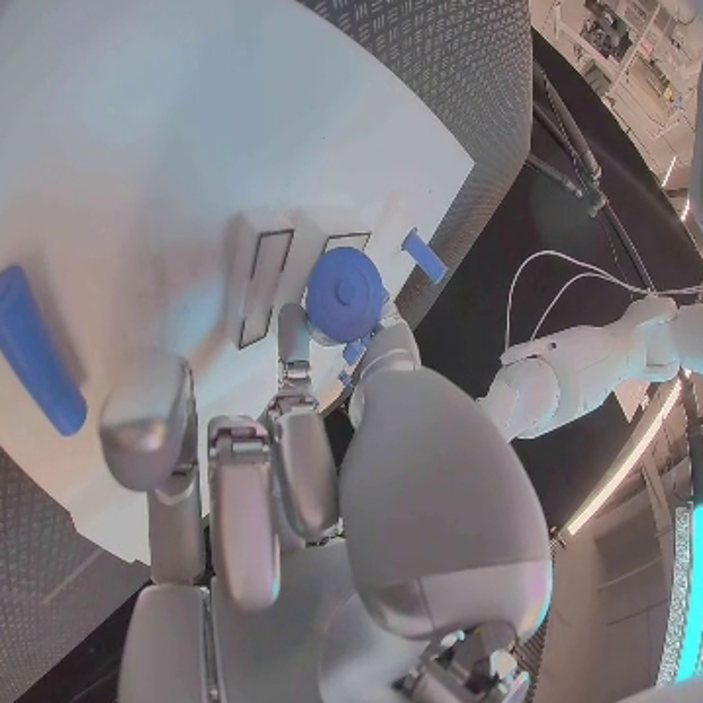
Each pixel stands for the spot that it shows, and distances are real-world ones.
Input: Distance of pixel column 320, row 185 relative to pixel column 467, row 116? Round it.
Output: It comes to 16cm.
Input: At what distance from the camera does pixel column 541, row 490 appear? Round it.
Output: That's 86cm.
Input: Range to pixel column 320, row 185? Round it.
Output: I'd say 12cm.
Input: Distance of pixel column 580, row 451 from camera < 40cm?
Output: nope
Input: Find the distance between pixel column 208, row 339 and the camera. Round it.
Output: Its depth is about 12cm.
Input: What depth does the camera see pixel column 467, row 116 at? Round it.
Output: 18cm.
